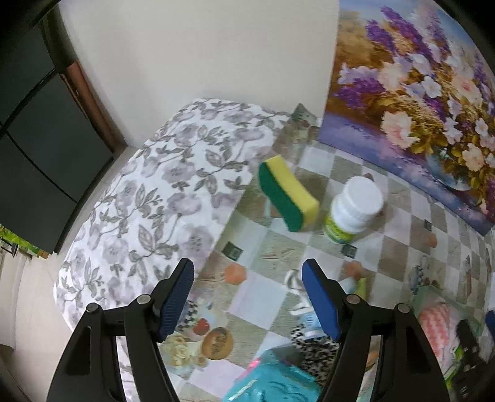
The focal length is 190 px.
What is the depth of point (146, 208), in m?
0.328
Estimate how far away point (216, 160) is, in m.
0.364
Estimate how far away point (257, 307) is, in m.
0.236
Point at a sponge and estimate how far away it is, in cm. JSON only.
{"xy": [287, 198], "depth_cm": 22.7}
